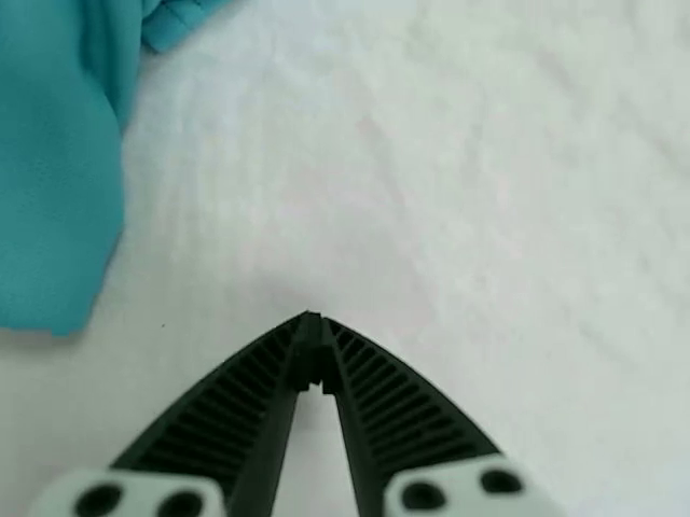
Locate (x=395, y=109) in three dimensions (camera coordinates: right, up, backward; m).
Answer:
(0.015, 0.043, -0.142)

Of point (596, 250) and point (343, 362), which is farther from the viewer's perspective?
point (596, 250)

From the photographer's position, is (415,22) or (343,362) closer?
(343,362)

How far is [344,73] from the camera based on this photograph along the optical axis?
0.145m

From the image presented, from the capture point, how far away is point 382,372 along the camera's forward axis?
10.3 centimetres

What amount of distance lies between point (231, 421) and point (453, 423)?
4.1cm

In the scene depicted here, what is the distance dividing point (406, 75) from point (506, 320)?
7.5cm

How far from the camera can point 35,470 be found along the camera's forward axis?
15.0 centimetres

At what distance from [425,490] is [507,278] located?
74mm

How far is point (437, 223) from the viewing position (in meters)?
0.138

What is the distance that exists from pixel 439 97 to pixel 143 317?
110mm

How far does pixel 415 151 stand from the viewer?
5.53 inches

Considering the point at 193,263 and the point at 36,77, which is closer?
the point at 36,77

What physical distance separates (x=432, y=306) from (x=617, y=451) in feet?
0.197

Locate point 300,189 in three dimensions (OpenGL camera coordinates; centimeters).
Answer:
(-1.3, 2.1, -14.5)

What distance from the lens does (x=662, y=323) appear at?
0.419 ft

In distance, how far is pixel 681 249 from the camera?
0.128 meters

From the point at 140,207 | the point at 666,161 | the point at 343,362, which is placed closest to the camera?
the point at 343,362

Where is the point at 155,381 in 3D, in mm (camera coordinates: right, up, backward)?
(-57, -37, -147)

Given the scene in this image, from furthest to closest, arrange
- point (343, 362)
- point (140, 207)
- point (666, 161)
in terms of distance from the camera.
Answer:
point (140, 207), point (666, 161), point (343, 362)

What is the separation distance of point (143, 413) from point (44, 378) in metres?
0.035

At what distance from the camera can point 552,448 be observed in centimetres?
13.0

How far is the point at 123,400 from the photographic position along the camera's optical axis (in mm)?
148
